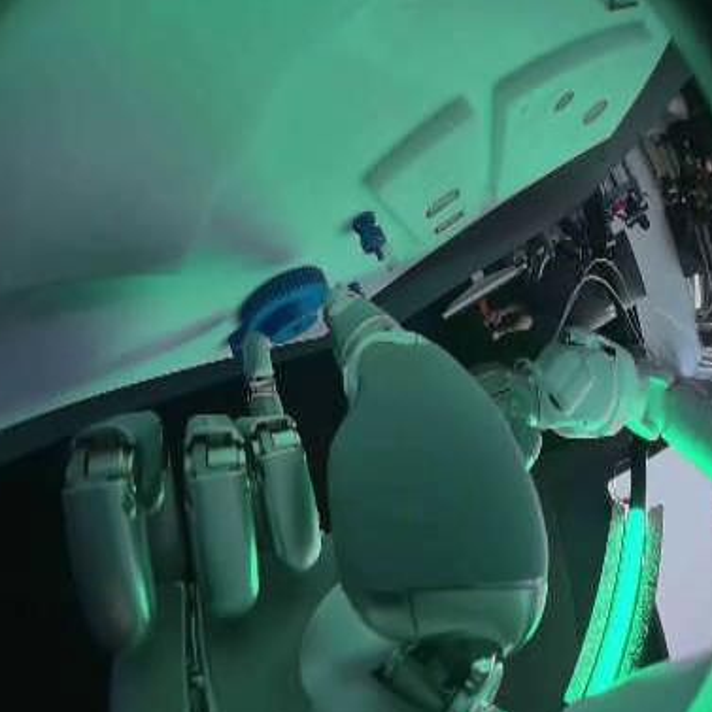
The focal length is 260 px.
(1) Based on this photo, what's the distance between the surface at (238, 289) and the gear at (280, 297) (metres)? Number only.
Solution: 0.023
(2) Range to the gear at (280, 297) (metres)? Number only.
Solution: 0.136
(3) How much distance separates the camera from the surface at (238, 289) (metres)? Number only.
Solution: 0.124
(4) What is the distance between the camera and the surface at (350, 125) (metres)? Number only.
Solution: 0.070
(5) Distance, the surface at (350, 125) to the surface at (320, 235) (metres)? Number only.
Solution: 0.059
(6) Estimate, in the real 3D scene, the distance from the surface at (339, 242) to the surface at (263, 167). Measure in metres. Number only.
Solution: 0.080
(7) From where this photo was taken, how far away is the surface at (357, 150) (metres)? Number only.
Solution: 0.083
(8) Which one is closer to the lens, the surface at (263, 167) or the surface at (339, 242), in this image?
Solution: surface at (263, 167)
